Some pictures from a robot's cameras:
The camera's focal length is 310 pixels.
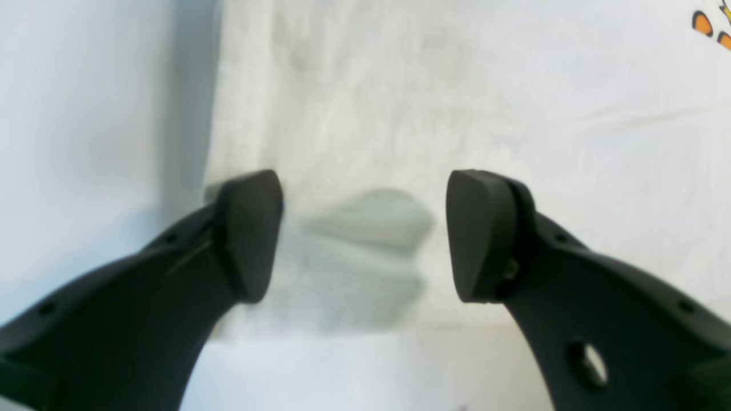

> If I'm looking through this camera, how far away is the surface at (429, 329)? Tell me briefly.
13.2 cm.
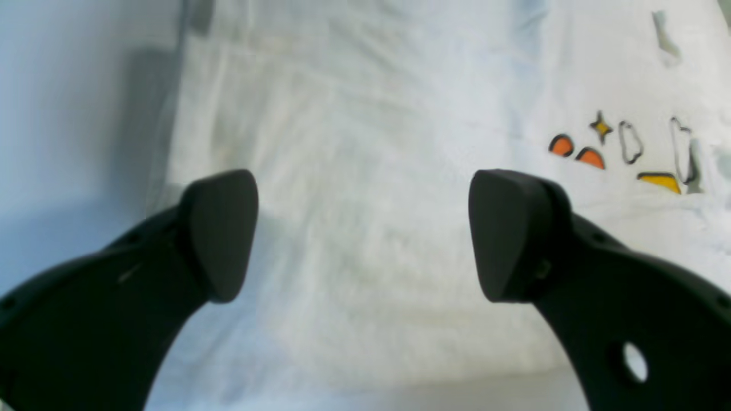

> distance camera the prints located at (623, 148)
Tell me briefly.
Maybe 29.1 cm.
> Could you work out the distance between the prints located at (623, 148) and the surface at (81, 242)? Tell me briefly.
40.0 cm or so.
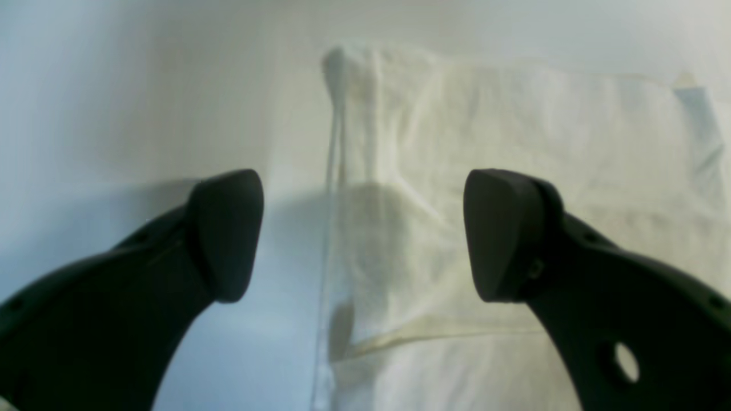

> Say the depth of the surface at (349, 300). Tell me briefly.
I'd estimate 14.1 cm.
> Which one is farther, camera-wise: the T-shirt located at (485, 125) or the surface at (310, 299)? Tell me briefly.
The T-shirt located at (485, 125) is the farther one.
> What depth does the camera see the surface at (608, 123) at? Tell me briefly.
The depth is 18.9 cm.
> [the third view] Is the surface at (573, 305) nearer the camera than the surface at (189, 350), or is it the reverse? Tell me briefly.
The surface at (573, 305), it seems.
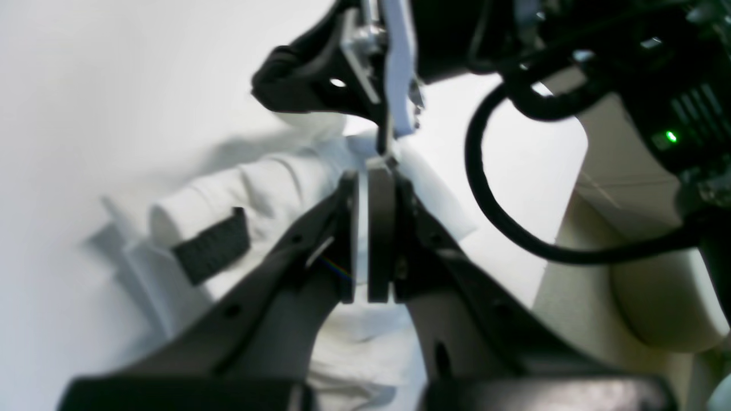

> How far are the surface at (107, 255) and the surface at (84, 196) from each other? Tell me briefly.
My estimate is 4.1 cm.
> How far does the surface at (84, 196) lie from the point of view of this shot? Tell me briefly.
Roughly 18.5 cm.
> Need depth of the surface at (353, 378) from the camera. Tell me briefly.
Approximately 20.6 cm.
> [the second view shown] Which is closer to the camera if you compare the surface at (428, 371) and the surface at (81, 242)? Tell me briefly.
Looks like the surface at (81, 242).
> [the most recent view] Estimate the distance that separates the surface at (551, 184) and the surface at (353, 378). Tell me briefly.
Close to 31.2 cm.
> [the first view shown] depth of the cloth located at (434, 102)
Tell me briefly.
Close to 14.1 cm.
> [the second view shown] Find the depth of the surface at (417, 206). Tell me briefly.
That's 19.3 cm.
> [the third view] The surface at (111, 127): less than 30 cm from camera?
Yes
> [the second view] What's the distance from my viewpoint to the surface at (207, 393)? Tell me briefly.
Its depth is about 13.4 cm.
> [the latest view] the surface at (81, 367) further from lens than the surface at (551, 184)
No
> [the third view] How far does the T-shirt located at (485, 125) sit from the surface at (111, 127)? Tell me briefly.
roughly 17.9 cm
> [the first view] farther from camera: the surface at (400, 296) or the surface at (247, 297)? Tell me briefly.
The surface at (400, 296), by depth.
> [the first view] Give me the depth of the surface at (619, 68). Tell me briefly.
16.4 cm, roughly.
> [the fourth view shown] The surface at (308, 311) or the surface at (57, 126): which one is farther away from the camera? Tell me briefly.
The surface at (57, 126), by depth.
